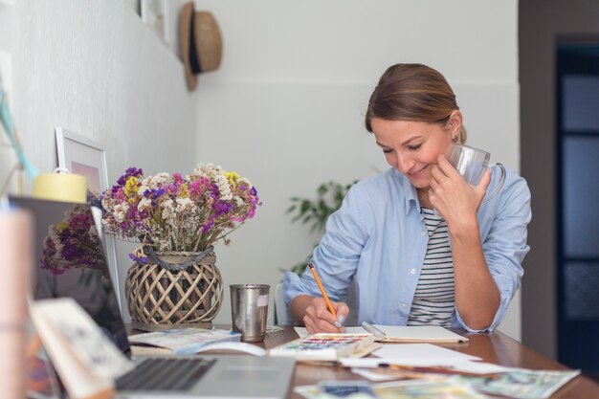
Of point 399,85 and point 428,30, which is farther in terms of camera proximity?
point 428,30

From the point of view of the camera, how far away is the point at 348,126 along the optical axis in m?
3.41

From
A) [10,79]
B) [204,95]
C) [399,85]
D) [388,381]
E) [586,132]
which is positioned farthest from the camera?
[586,132]

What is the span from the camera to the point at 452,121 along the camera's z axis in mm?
1897

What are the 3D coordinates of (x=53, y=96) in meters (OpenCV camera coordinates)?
(-0.50, -0.21, 1.45)

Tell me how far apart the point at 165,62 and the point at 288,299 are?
1243 mm

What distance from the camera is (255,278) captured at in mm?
3367

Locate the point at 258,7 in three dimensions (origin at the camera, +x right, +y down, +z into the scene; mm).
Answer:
(-194, -920, 3441)

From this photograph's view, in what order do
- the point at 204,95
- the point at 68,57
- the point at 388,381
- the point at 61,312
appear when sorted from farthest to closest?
the point at 204,95 → the point at 68,57 → the point at 388,381 → the point at 61,312

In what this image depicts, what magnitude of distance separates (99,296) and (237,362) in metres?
0.24

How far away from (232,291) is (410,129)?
2.15 feet

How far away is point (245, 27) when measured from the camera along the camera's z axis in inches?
135

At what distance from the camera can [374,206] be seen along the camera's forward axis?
6.56 feet

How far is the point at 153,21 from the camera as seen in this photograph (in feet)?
8.69

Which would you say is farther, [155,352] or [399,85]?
[399,85]

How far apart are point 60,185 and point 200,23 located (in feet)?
7.28

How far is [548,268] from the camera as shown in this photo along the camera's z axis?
12.1ft

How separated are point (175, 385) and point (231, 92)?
2650 mm

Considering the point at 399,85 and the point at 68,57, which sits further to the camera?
the point at 399,85

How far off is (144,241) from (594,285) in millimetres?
3326

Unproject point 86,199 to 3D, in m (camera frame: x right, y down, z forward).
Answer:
(-0.40, 0.00, 1.36)

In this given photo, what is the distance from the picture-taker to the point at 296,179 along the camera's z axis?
135 inches

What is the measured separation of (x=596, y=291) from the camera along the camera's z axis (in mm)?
4102
